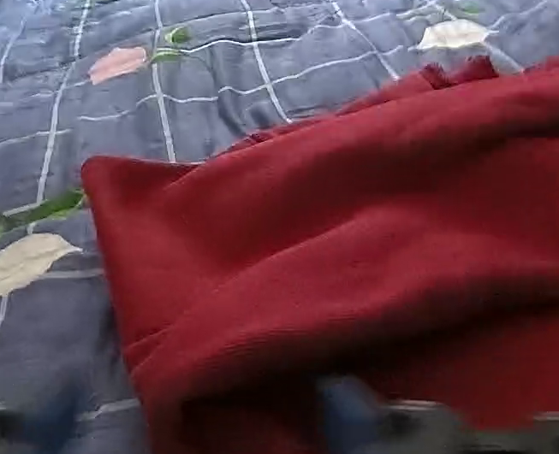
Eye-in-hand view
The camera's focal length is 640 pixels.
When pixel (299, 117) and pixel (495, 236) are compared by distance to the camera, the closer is pixel (495, 236).
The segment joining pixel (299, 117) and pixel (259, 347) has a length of 188 mm.
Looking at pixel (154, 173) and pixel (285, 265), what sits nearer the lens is pixel (285, 265).
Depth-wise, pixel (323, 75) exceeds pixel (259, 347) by 202 mm.
